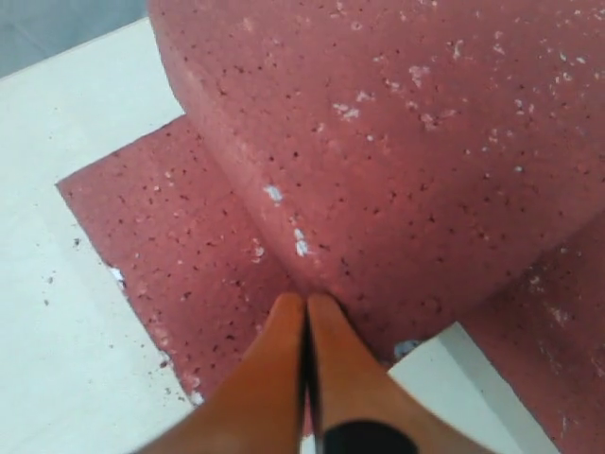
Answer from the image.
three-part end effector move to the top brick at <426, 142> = 31 mm to the right / 44 mm up / 20 mm forward.
